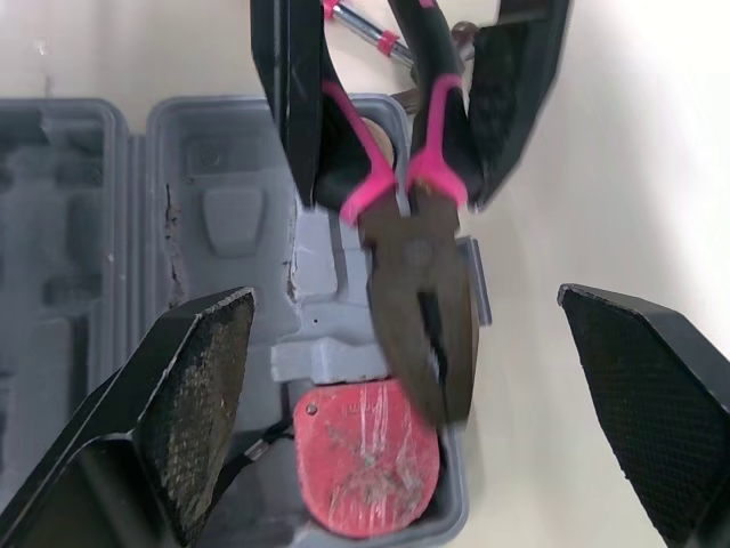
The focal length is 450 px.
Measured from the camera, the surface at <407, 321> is 11.0cm away.
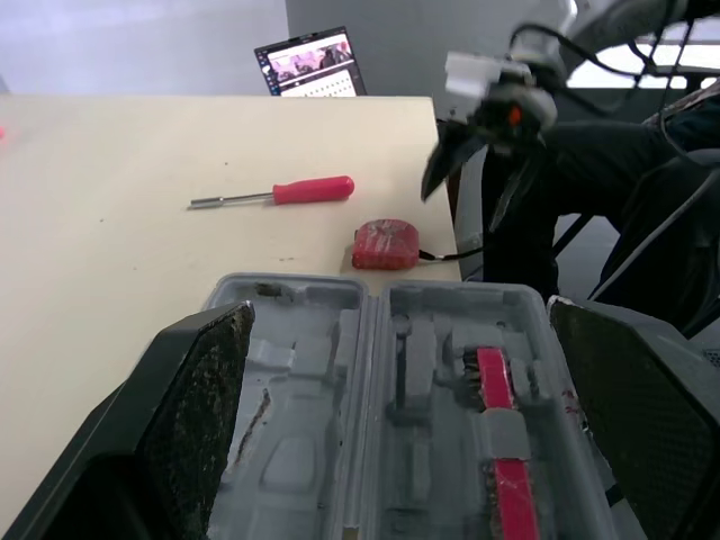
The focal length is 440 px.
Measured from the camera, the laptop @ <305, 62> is 95.5cm away.
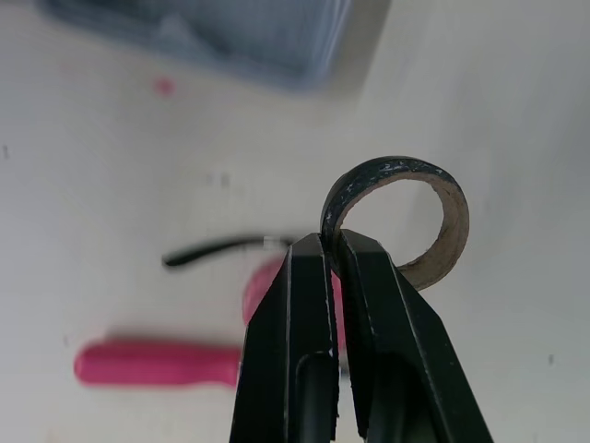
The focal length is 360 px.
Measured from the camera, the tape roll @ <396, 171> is 8.8cm away.
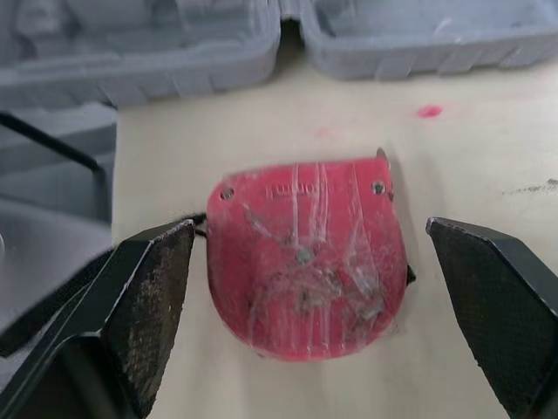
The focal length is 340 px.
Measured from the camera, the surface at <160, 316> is 7.6cm away.
